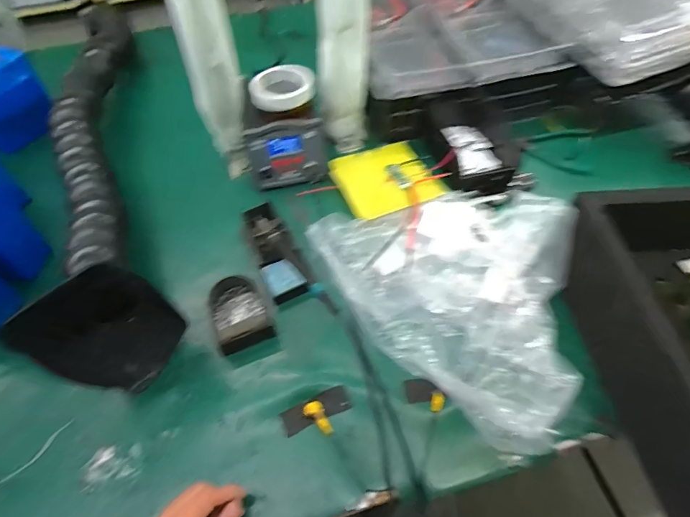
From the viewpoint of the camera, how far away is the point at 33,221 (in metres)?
0.73

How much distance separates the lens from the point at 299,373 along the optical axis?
529mm

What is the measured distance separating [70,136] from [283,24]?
824 millimetres

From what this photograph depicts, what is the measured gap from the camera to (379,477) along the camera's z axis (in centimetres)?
44.0

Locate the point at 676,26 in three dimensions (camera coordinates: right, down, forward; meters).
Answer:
(0.514, -0.361, 0.667)

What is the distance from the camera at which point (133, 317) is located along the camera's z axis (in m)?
0.53

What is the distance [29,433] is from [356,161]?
613 mm

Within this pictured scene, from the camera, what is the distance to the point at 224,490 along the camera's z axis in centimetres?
40.3

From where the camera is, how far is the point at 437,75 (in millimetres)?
715

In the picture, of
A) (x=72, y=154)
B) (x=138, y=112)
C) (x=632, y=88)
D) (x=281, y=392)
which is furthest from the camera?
(x=138, y=112)

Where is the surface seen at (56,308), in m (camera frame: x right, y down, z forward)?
(-0.317, 0.055, 0.429)

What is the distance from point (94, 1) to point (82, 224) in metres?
1.93

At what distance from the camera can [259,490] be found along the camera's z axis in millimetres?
436

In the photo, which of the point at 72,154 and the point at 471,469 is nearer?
the point at 471,469

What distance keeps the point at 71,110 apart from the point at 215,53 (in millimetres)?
263

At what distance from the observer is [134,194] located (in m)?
1.02

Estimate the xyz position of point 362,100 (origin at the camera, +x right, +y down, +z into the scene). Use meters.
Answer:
(0.030, -0.278, 0.722)

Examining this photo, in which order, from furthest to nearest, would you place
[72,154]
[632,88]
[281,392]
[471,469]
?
[632,88] > [72,154] > [281,392] > [471,469]

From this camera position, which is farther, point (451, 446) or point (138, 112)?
point (138, 112)

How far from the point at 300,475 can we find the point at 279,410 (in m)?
0.08

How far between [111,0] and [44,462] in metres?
2.31

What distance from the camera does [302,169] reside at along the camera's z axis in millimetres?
688
